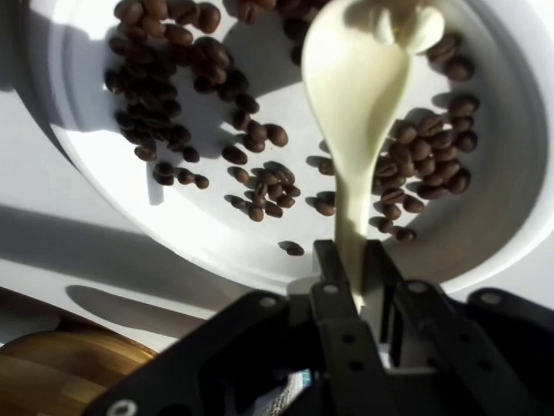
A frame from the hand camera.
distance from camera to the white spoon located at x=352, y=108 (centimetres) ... 14.7
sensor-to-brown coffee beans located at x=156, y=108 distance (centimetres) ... 20.2
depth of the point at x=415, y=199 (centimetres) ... 20.5
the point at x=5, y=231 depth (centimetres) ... 37.0
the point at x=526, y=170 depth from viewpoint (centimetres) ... 17.3
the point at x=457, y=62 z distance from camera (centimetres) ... 14.9
